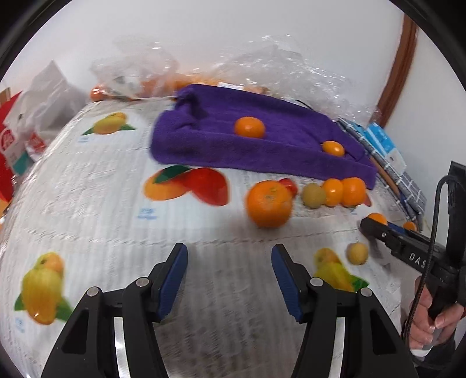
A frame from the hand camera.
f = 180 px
camera depth of the orange (mm)	134
gripper opening for the orange (mm)	40
viewer distance to the pale round fruit (mm)	138
distance the orange at (x=269, y=203) to the pale round fruit at (x=357, y=253) (mm)	108
